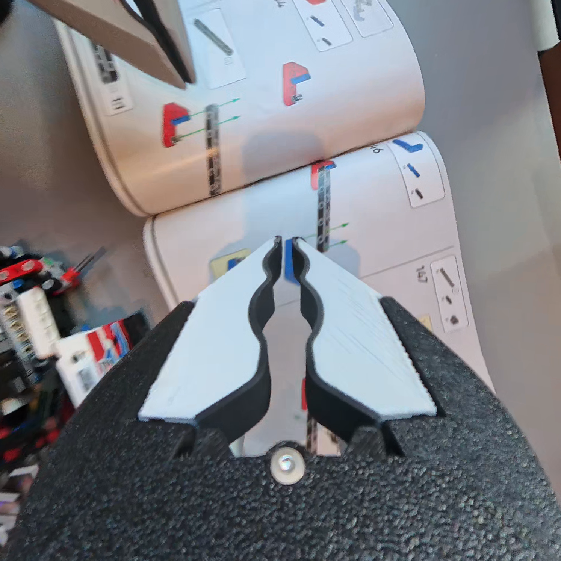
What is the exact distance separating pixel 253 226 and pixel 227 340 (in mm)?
114

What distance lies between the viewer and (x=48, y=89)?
207 millimetres

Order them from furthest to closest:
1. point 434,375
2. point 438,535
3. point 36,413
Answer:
1. point 36,413
2. point 434,375
3. point 438,535

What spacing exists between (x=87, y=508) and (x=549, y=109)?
318 millimetres

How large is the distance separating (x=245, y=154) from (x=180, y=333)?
0.127 meters

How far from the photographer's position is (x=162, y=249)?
186 millimetres

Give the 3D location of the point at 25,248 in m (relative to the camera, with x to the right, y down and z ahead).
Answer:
(-0.176, -0.022, 0.214)

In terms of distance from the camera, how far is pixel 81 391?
17.2 cm

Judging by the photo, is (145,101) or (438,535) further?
(145,101)

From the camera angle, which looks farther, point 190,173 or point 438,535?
point 190,173

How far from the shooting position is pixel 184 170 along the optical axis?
6.87 inches

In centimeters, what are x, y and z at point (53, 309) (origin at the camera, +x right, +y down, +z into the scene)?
(-14.5, 1.8, 19.9)

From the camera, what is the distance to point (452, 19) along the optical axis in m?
0.203

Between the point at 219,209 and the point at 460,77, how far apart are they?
0.194 meters

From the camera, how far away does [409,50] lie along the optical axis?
167mm

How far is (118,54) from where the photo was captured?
12.4 cm

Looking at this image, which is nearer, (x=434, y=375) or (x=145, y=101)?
(x=434, y=375)

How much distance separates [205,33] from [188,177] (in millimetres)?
86

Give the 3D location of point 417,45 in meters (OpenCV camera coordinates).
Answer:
(0.096, -0.166, 0.204)

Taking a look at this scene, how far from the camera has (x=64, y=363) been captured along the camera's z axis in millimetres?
170

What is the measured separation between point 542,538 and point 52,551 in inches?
2.84

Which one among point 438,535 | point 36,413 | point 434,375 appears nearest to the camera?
point 438,535

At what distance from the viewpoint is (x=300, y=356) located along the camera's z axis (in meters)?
0.214
